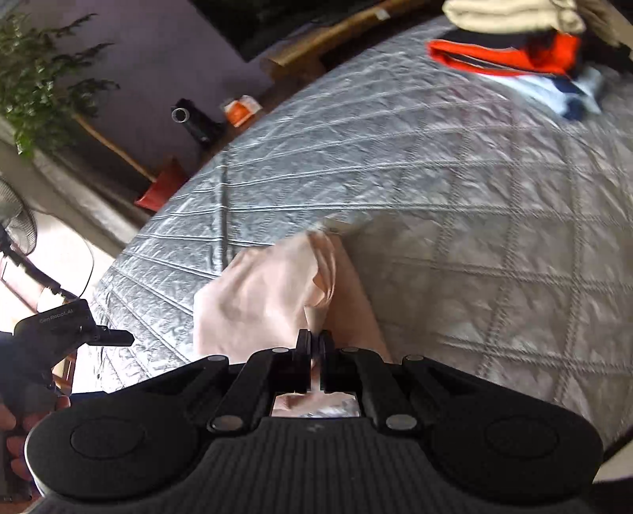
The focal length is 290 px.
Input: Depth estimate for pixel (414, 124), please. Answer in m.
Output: Estimated at 0.269 meters.
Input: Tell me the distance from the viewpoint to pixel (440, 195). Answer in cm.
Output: That's 20.8 centimeters.
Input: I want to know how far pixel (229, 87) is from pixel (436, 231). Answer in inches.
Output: They're about 54.7 inches apart.
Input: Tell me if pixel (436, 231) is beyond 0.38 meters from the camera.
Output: No
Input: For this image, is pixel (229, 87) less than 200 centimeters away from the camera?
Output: Yes
